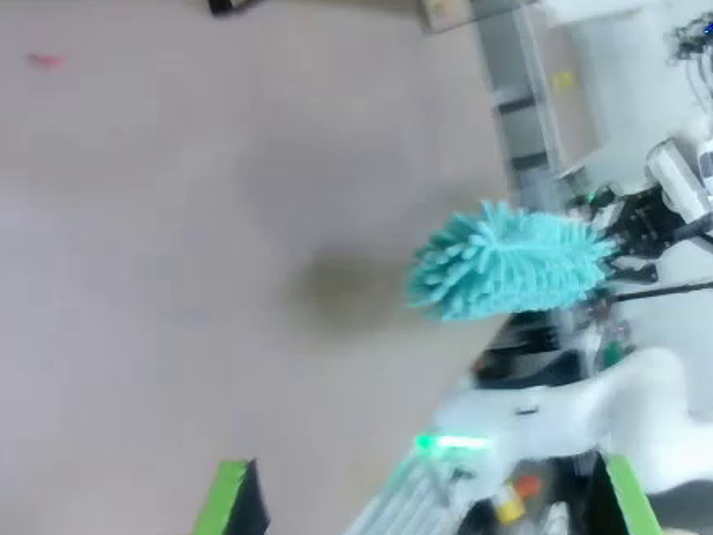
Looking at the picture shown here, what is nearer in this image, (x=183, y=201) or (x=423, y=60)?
(x=183, y=201)

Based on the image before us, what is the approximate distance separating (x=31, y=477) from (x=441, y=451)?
2.380 ft

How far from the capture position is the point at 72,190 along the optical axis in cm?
30.3

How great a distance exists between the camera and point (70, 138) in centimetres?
30.6

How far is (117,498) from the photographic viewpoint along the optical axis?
0.951ft

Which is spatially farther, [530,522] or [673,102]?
[673,102]

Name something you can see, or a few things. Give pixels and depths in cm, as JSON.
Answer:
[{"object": "duster", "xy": [506, 263], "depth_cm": 40.9}]

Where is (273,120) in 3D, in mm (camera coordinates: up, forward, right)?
(118, 462, -68)

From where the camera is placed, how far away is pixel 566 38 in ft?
7.027

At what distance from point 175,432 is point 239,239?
143 millimetres

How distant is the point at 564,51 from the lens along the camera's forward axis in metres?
2.072

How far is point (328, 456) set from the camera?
45.3cm

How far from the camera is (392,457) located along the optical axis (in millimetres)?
533

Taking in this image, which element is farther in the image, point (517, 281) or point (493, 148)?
point (493, 148)

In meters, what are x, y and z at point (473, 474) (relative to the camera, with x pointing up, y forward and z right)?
(-0.335, 0.900, 0.188)

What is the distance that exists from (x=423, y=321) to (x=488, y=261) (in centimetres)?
23.1

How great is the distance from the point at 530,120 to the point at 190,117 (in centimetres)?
183.7

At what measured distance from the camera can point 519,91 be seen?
1.739 m
